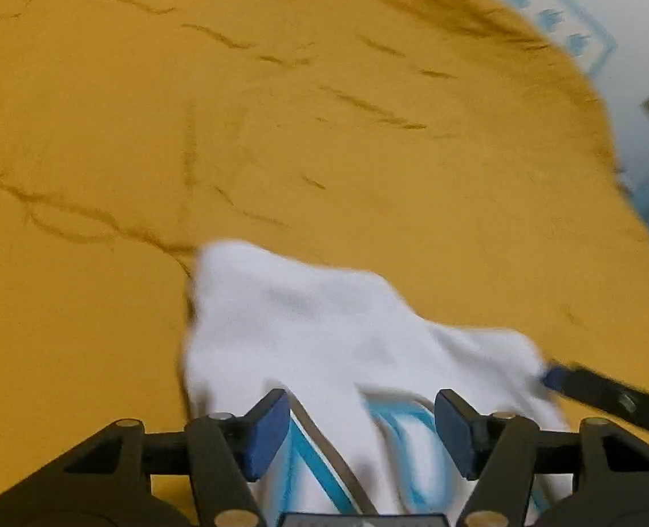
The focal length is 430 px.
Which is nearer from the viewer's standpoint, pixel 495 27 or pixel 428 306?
pixel 428 306

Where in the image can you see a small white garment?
(315, 327)

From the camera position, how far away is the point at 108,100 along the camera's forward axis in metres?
0.24

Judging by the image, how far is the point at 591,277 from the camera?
19.60 inches

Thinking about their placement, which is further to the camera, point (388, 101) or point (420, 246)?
point (388, 101)

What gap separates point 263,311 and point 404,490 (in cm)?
11.0

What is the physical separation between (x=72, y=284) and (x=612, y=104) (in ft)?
7.63

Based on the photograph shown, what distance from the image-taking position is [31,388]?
0.411ft

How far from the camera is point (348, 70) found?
0.49 m

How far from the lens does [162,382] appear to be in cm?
15.8

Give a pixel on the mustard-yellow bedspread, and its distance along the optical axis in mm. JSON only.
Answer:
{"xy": [190, 116], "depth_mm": 275}

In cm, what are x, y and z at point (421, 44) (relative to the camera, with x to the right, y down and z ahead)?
(19.3, -46.8, 80.8)

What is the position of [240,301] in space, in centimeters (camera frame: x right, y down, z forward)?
(-4.0, 1.8, 20.3)

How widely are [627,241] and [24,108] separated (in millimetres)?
978

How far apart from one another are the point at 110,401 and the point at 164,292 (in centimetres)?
5.9

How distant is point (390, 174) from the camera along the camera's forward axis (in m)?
0.37

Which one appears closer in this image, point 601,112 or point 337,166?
point 337,166

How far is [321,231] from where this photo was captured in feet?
0.90

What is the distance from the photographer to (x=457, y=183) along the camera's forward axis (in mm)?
439
